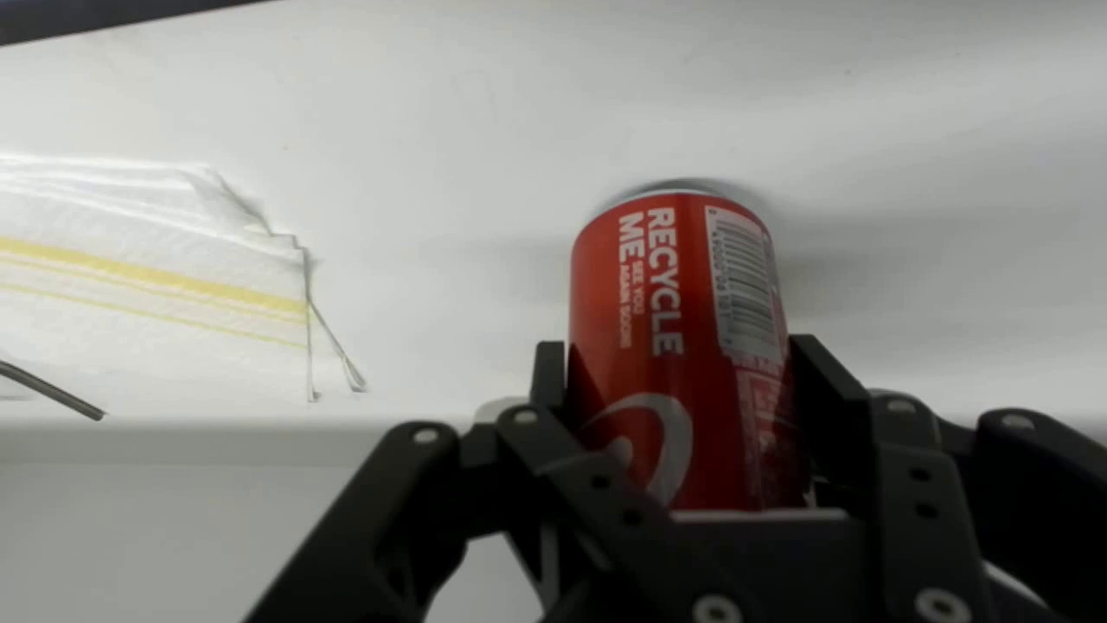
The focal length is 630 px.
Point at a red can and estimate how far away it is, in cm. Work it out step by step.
Pixel: (678, 331)
Edge pixels: (568, 370), (786, 337)
Apparent size = sqrt((786 - 568)**2 + (370 - 337)**2) = 220 px
Actual size ~ 5.2 cm
Depth = focal length * actual size / apparent size = 630 * 5.2 / 220 = 14.9 cm
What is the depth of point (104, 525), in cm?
44.4
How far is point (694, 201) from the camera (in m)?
0.158
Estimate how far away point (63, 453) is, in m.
0.458
